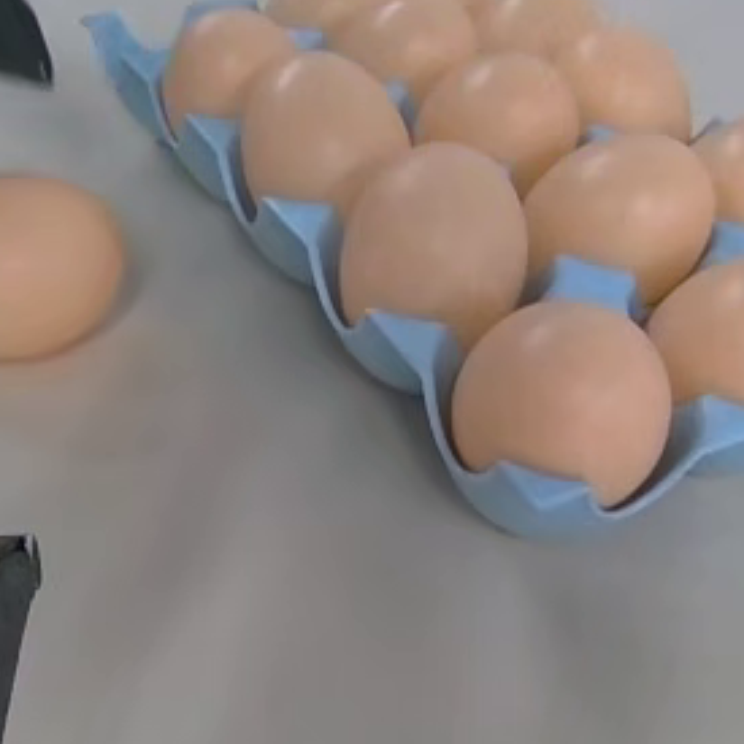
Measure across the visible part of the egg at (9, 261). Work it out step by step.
Real span ≈ 4.2 cm
Edges: (9, 174), (9, 361)
Span in pixels = 361 − 174 = 187 px
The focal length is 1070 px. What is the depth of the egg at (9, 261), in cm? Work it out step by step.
Depth = focal length × real span ÷ span in pixels = 1070 × 4.2 ÷ 187 = 24.0 cm
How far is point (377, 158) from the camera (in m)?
0.249
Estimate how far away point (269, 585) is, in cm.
21.4
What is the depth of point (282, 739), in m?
0.185
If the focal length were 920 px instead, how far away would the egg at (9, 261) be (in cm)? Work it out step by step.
Depth = focal length × real span ÷ span in pixels = 920 × 4.2 ÷ 187 = 20.7 cm
